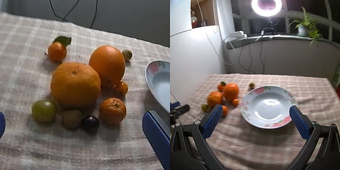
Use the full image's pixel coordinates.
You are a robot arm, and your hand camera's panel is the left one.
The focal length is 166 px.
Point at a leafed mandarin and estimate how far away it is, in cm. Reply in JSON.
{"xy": [57, 51], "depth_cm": 30.7}
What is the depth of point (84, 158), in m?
0.184
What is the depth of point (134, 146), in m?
0.206
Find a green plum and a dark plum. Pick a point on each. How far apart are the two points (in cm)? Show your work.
Green plum: at (44, 110), depth: about 20.6 cm
Dark plum: at (90, 124), depth: about 21.1 cm
Difference in the image plane: about 6.4 cm
Depth difference = 21.1 - 20.6 = 0.5 cm
Total distance = sqrt(difference in the image plane^2 + depth difference^2) = sqrt(6.4^2 + 0.5^2) = 6.4 cm
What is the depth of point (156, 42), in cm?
78.9
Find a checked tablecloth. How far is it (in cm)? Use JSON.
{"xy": [23, 167], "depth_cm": 16.0}
